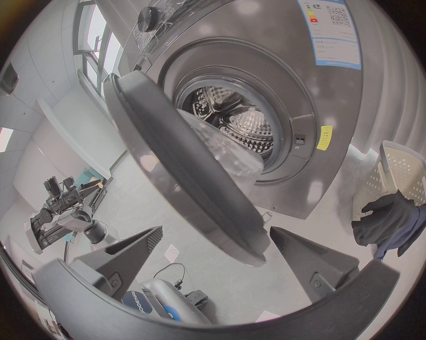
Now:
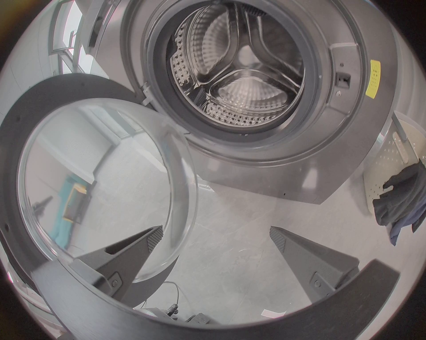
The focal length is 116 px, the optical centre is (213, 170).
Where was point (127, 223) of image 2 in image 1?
[141, 218]
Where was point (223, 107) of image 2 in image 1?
[232, 130]
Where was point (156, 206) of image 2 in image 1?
[169, 206]
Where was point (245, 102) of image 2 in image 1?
[251, 127]
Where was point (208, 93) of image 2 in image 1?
[221, 119]
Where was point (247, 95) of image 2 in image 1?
[253, 122]
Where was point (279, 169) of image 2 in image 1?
[265, 188]
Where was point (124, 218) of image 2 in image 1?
[139, 214]
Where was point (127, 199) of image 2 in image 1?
[142, 197]
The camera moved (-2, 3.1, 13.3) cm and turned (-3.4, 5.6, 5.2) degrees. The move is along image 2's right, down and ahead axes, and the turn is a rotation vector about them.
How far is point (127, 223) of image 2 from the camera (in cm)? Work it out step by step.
In image 1: (141, 218)
Lens distortion: too large to triangulate
Depth by eye ≈ 77.5 cm
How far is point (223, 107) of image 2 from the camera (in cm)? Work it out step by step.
In image 1: (232, 130)
Lens distortion: too large to triangulate
Depth by eye ≈ 48.5 cm
